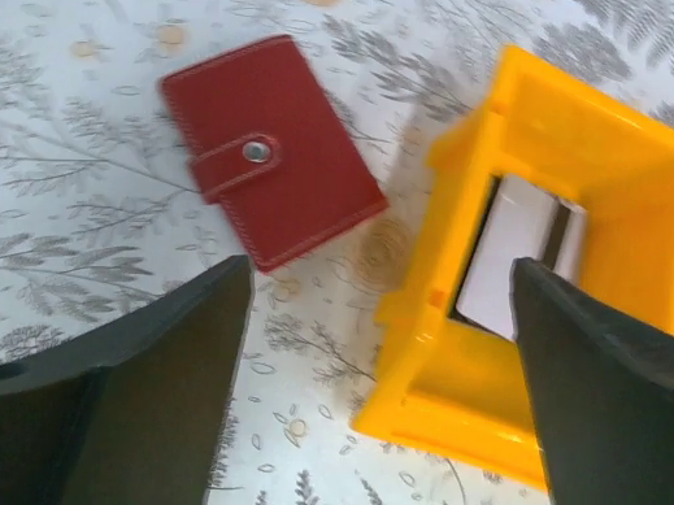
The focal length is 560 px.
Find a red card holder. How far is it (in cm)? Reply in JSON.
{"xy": [279, 168], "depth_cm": 26.6}
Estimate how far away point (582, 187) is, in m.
0.32
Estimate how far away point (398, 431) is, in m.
0.23
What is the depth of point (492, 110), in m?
0.24
